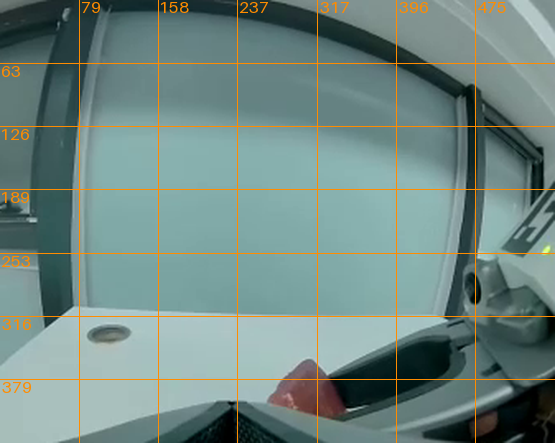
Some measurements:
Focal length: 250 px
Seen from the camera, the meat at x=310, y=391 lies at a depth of 12.6 cm.
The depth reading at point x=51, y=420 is 11.5 cm.
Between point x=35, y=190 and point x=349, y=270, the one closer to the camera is point x=35, y=190.
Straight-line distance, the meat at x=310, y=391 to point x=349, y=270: 87.1 cm.
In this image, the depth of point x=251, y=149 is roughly 84.6 cm.
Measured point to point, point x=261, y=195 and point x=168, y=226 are 32.2 cm apart.
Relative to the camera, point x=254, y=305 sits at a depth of 84.1 cm.
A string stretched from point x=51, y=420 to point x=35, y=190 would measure 76.6 cm.
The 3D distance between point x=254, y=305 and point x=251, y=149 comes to 53.9 cm.
